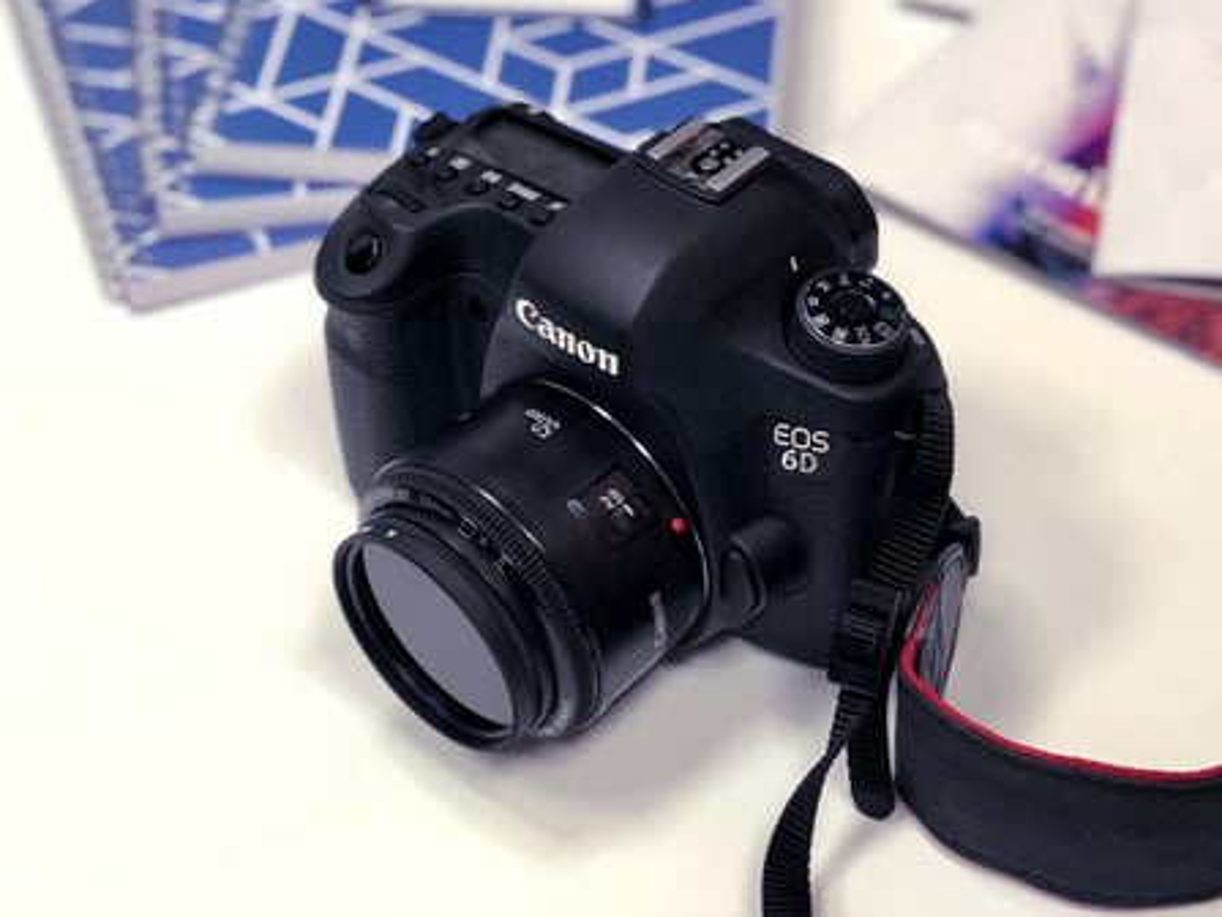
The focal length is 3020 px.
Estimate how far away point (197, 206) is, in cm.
68.0
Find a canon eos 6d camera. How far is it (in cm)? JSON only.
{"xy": [606, 408], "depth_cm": 57.0}
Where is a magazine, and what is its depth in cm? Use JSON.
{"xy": [1048, 156], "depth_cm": 70.4}
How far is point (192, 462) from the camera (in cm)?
64.4
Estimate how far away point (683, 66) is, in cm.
71.8
